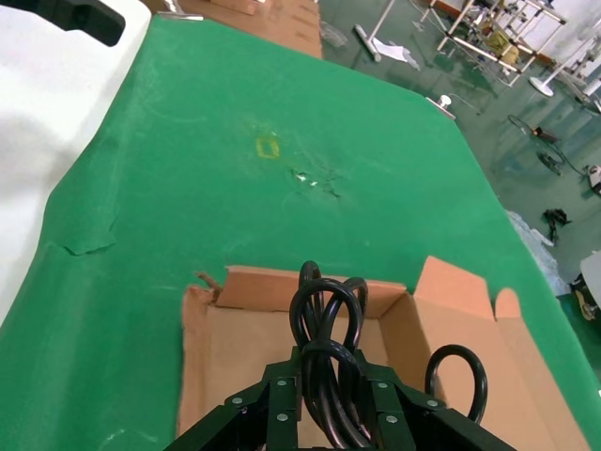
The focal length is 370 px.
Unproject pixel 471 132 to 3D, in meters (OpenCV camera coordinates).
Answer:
(1.360, -0.761, 2.939)

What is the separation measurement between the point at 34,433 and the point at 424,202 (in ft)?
1.67

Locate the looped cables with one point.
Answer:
(327, 314)

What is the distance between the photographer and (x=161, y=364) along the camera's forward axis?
0.910 ft

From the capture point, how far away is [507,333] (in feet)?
1.47

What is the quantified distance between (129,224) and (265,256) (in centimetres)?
13.2

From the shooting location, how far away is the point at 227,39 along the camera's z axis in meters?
0.61

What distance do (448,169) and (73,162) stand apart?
1.841ft

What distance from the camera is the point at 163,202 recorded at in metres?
0.37

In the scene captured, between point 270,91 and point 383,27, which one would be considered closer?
point 270,91

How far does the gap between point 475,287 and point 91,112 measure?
0.49 metres

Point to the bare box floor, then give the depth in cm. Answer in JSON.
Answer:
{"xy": [234, 351], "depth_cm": 30.3}

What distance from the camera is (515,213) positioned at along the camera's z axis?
2357mm

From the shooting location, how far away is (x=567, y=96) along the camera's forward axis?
192.82 inches

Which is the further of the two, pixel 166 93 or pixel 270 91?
pixel 270 91

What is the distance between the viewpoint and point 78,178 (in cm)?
31.4

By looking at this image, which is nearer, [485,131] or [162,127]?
[162,127]

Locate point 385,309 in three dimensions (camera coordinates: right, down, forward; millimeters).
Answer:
(84, 83, 372)

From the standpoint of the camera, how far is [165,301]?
308 mm
